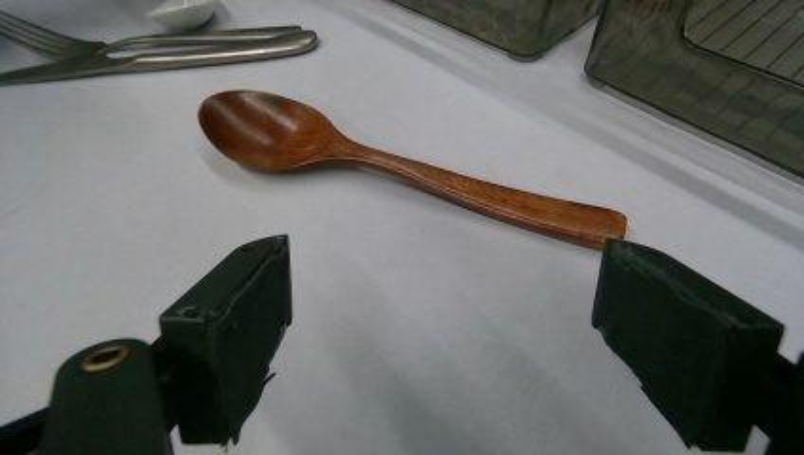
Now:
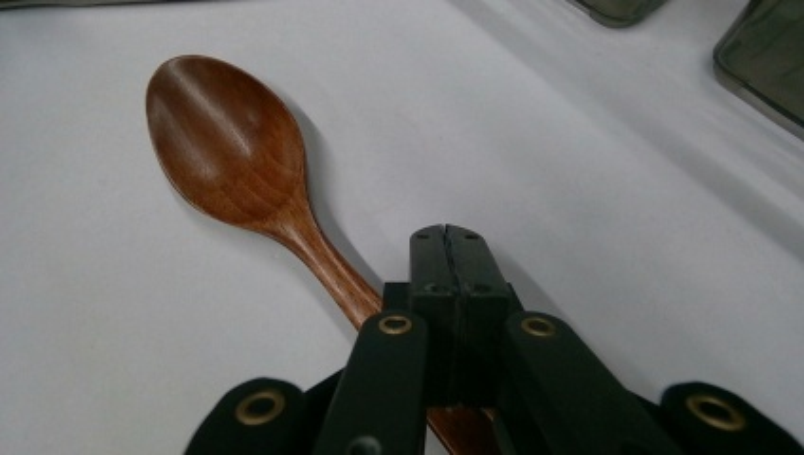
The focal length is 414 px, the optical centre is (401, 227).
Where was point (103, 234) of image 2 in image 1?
[173, 201]
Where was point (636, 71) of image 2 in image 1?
[541, 83]
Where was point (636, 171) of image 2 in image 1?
[547, 134]
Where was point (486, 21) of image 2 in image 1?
[442, 63]
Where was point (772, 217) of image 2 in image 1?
[631, 150]
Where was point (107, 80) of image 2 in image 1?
[170, 111]
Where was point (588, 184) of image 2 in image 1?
[517, 143]
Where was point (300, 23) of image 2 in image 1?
[314, 71]
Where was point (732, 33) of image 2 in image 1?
[590, 54]
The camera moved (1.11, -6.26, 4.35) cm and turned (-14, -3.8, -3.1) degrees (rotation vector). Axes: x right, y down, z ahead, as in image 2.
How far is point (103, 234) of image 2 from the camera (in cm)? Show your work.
Same point in image 1: (173, 201)
Lens distortion: small
Corrected for the turn = (173, 201) rotated by (14, 3.8, 3.1) degrees = (202, 86)
Disparity in y = 86 - 234 = -148 px
Pixels from centre = 86 - 227 = -141 px
Depth = (focal length × move down - pixels from centre × move ahead) / disparity = (414 × (-6.26) - (-141) × 4.35) / (-148) = (-2591.64 - (-613.35)) / (-148) = -1978.29 / (-148) = 13.4 cm
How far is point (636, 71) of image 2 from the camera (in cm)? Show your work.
Same point in image 1: (541, 83)
Lens distortion: small
Corrected for the turn = (541, 83) rotated by (14, 3.8, 3.1) degrees = (605, -40)
Disparity in y = -40 - 71 = -111 px
Pixels from centre = -40 - 227 = -267 px
Depth = (focal length × move down - pixels from centre × move ahead) / disparity = (414 × (-6.26) - (-267) × 4.35) / (-111) = (-2591.64 - (-1161.45)) / (-111) = -1430.19 / (-111) = 12.9 cm
